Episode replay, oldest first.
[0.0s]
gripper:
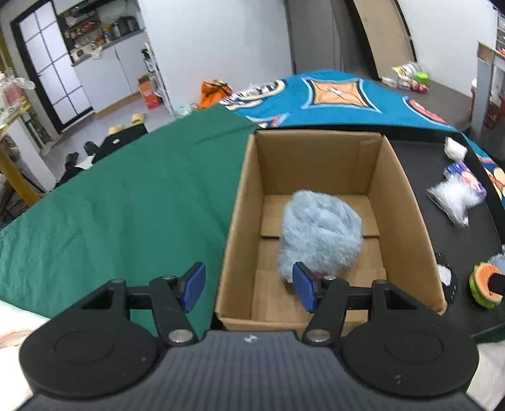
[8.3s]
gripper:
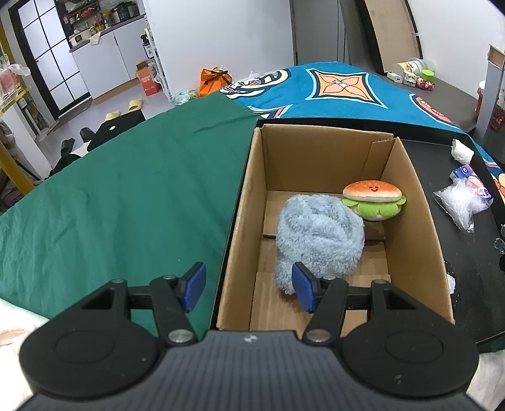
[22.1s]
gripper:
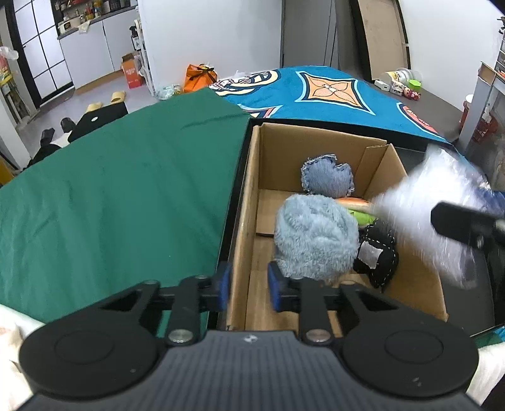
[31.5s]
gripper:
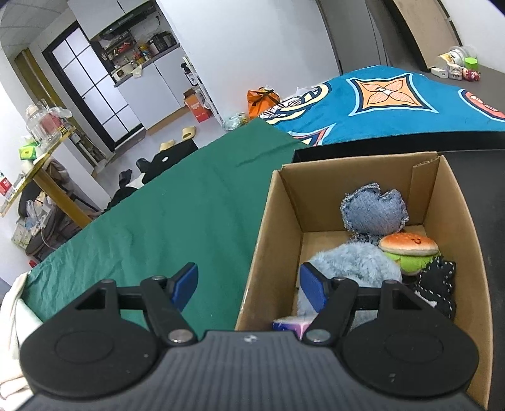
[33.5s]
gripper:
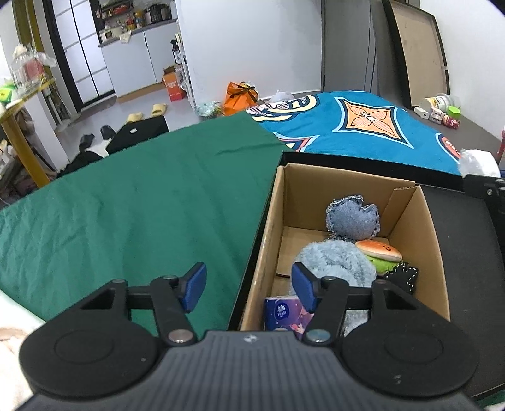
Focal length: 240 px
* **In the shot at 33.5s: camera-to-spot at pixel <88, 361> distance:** 4.0 centimeters
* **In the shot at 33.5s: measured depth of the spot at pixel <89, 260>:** 30.8 centimeters
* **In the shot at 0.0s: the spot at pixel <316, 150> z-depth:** 25.0 centimeters
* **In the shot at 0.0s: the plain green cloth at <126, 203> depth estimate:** 38.7 centimeters
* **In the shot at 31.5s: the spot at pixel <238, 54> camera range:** 123.9 centimeters
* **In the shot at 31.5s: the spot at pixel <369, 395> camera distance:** 3.5 centimeters
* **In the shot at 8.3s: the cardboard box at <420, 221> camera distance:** 15.6 centimeters
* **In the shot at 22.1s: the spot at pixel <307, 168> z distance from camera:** 24.9 centimeters
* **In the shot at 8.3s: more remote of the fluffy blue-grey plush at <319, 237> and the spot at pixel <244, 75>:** the spot at pixel <244, 75>
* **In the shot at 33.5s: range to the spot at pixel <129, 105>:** 201.8 centimeters
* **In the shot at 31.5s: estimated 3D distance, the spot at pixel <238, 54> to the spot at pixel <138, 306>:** 153.5 centimeters
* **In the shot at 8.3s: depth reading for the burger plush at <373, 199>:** 18.3 centimeters
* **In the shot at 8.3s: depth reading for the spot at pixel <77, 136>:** 164.7 centimeters
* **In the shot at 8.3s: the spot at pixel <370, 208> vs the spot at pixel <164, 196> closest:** the spot at pixel <370, 208>
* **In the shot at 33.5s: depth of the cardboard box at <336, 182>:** 22.0 centimeters
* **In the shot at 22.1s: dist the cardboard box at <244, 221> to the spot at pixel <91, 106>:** 190.2 centimeters
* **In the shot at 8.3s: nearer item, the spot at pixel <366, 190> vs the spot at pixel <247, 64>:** the spot at pixel <366, 190>
